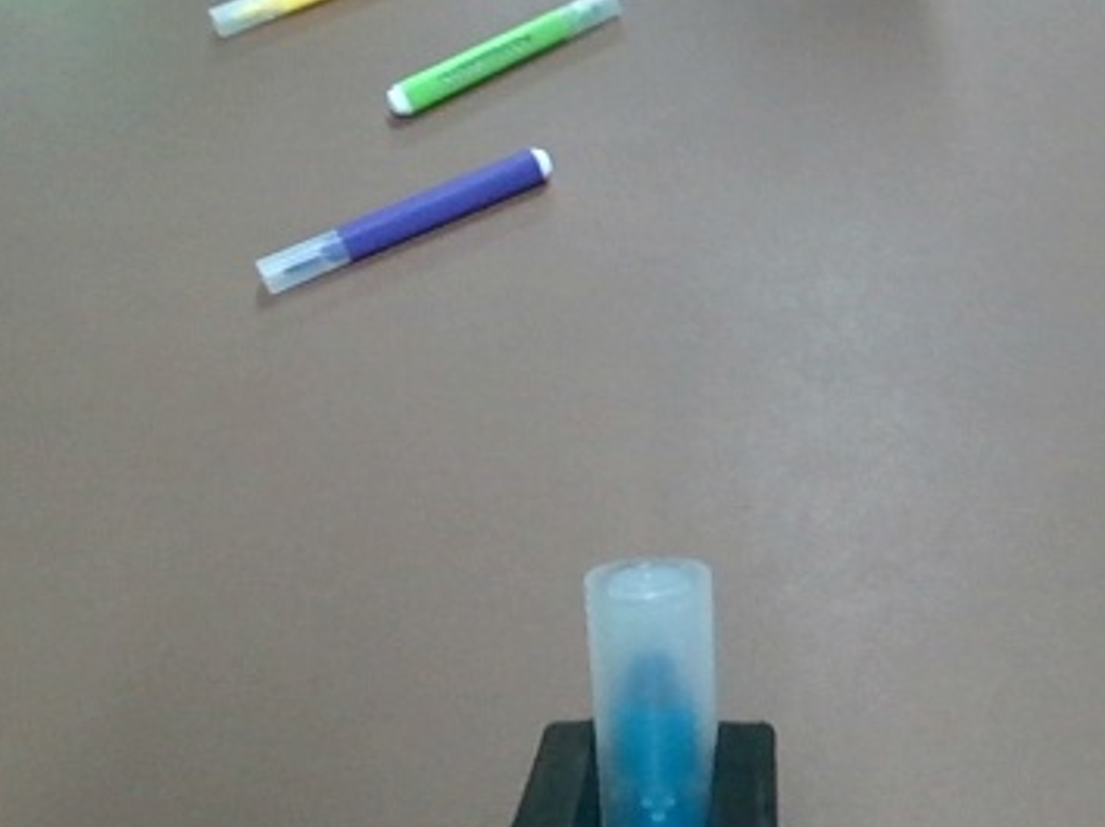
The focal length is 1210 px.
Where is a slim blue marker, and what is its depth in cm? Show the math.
Position in the image: (457, 198)
Opposite edges: (262, 278), (548, 161)
Size in pixels = sqrt((548 - 262)^2 + (278 - 161)^2) = 309 px
Real size: about 13.0 cm
Distance = focal length * real size / size in pixels = 1210 * 13.0 / 309 = 50.9 cm
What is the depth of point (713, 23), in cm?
62.4
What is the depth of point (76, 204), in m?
0.541
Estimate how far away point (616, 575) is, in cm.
15.0
